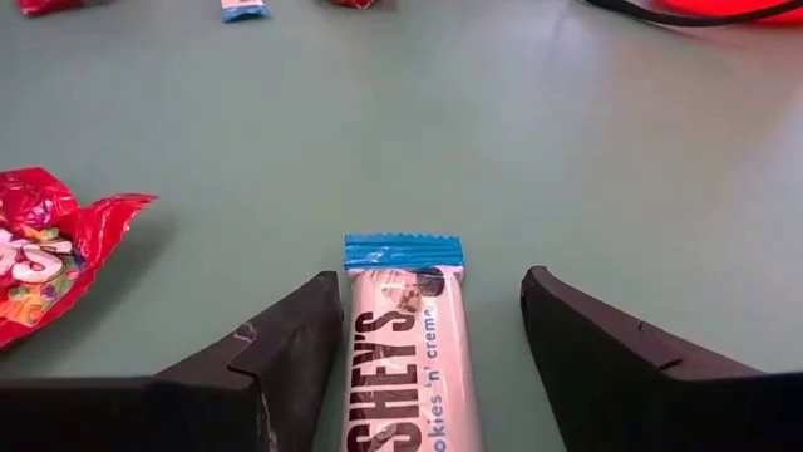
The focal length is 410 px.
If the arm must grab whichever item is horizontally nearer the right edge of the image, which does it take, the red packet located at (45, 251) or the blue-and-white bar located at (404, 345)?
the blue-and-white bar
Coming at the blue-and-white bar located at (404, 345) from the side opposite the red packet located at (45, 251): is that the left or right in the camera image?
right
